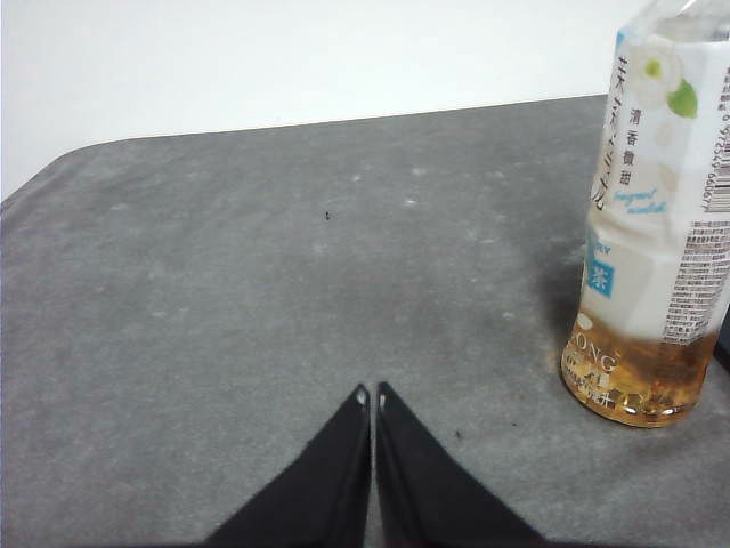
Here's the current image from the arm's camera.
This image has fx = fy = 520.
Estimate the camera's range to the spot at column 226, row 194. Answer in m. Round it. 0.51 meters.
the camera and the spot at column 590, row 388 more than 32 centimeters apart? Nope.
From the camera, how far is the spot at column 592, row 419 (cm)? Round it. 26 centimeters.
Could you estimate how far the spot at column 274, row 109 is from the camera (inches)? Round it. 26 inches.
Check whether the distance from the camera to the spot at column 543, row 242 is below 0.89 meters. Yep.
